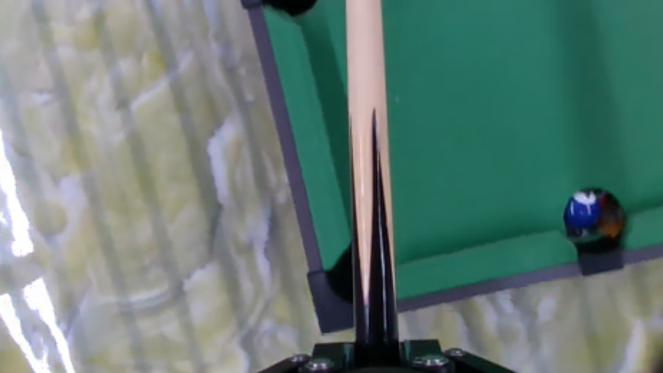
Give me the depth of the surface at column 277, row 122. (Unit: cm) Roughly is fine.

38 cm

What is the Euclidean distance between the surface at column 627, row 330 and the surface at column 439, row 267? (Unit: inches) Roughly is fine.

6 in

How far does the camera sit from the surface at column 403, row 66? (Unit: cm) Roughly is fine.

38 cm

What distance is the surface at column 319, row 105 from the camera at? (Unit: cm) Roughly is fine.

38 cm

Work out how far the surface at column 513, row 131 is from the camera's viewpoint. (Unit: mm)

381 mm

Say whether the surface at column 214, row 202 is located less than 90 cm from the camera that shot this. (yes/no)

yes

